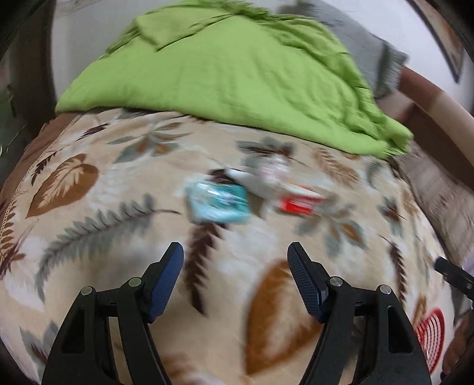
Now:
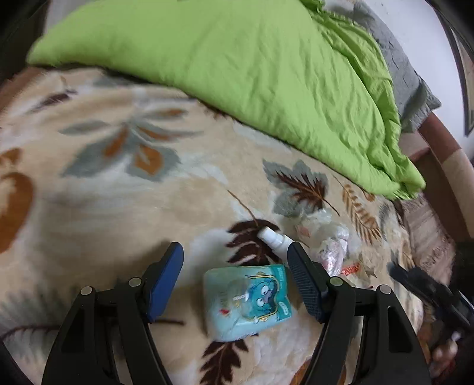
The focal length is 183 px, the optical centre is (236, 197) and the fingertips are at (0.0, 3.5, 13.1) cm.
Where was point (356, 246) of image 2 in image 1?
[327, 187]
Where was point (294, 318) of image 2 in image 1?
[263, 226]
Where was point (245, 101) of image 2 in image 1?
[216, 107]
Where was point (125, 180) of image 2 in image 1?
[151, 159]
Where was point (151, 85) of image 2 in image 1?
[157, 112]
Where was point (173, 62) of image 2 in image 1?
[167, 94]
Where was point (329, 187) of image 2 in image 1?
[296, 150]
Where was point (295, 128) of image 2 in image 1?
[259, 116]
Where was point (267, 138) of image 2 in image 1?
[239, 127]
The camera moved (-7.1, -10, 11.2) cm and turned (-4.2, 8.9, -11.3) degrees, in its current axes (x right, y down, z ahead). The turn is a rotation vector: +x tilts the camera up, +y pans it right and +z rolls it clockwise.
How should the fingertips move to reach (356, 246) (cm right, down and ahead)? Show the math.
Match in image 1: (327, 187)
Lens distortion: too large to triangulate
Depth ≈ 25.9 cm
Right of the camera ≈ 20.9 cm
Down from the camera ≈ 8.7 cm
From the fingertips = (right, down, depth) − fingertips = (20.9, 8.7, 25.9) − (0.0, 3.5, 13.1) = (20.9, 5.2, 12.8) cm
Between the fingers? no
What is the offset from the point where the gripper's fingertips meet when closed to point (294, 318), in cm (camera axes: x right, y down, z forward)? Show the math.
Match in image 1: (263, 226)
Lens distortion: too large to triangulate
Depth ≈ 14.7 cm
Right of the camera ≈ 5.9 cm
Down from the camera ≈ 12.3 cm
From the fingertips = (right, down, depth) − fingertips = (5.9, 12.3, 14.7) − (0.0, 3.5, 13.1) = (5.9, 8.8, 1.6) cm
Between the fingers? no
